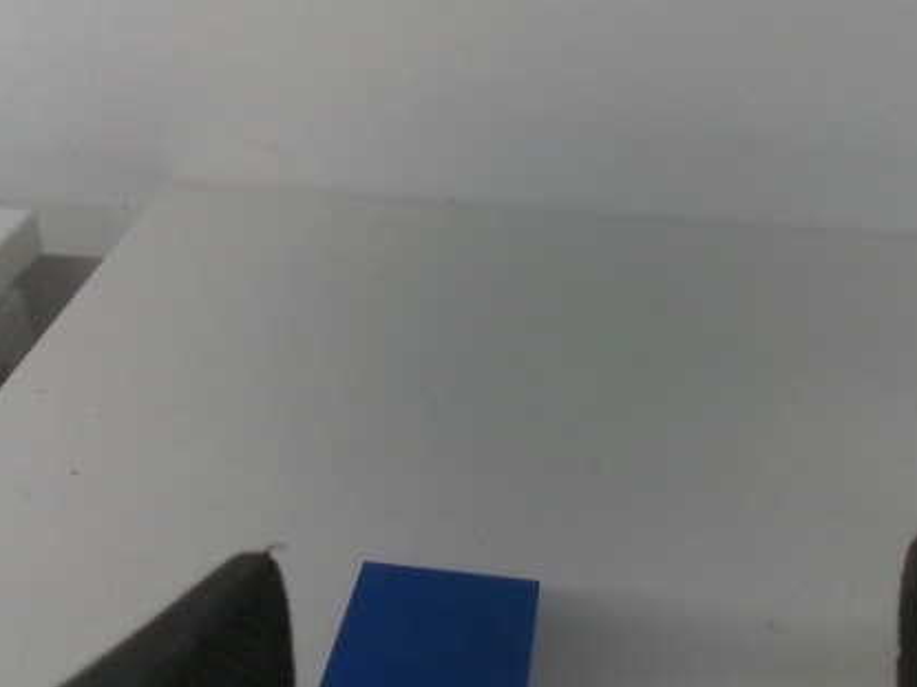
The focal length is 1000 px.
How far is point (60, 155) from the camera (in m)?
0.61
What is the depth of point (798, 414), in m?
0.45
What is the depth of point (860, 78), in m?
0.58
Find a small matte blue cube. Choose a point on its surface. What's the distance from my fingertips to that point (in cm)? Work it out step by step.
Where the fingertips would meet: at (603, 605), depth ≈ 11.9 cm
Small matte blue cube: at (431, 659), depth ≈ 25.7 cm
Forward = object depth − fingertip depth = 25.7 − 11.9 = 13.8 cm
Right of the fingertips ≈ -4.0 cm
Down from the fingertips ≈ 4.7 cm
Distance = √(forward² + right² + down²) = √(13.8² + (-4.0)² + 4.7²) = 15.1 cm
